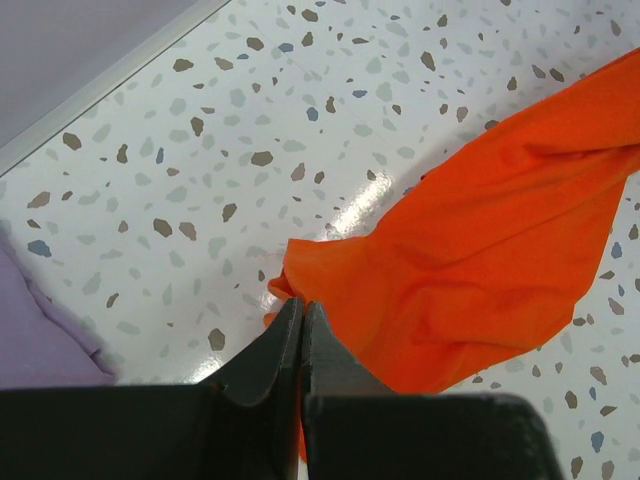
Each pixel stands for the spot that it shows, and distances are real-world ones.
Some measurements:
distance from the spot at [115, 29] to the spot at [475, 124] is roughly 37.3 cm
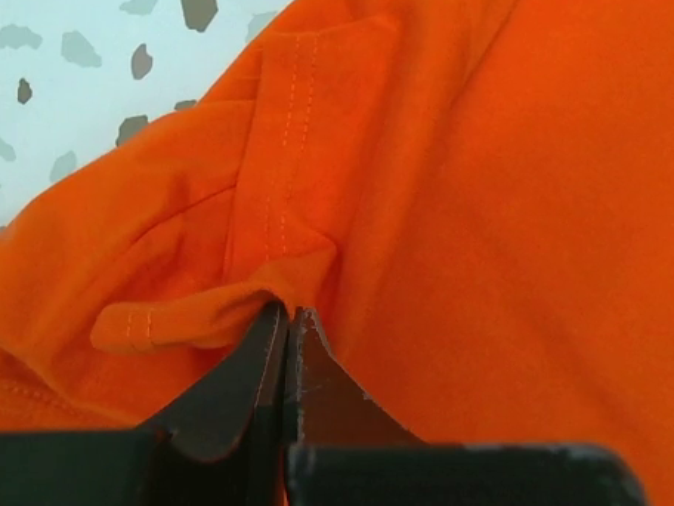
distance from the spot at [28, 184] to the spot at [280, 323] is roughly 14.6 cm
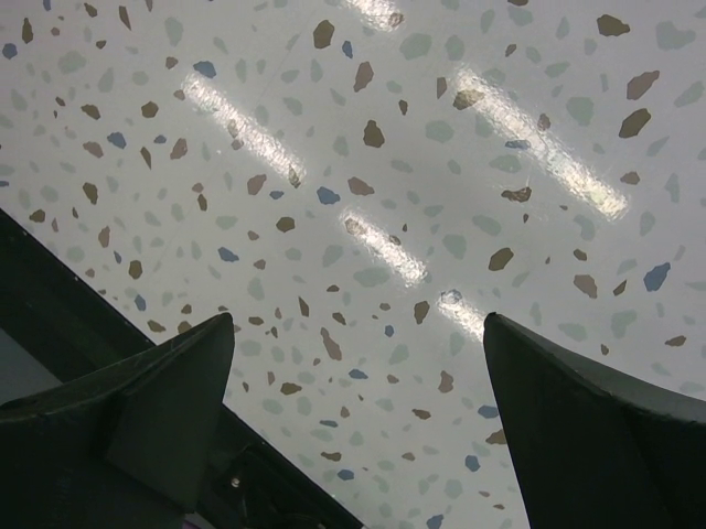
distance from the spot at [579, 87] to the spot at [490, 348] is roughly 21.6 cm
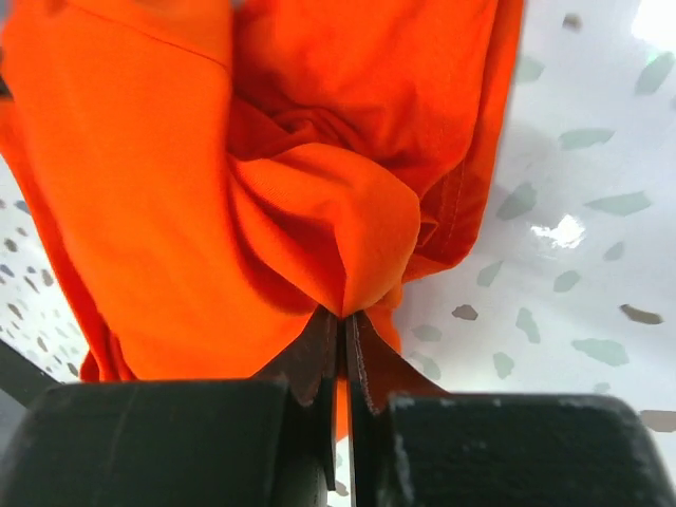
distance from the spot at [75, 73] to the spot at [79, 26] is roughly 1.6 cm
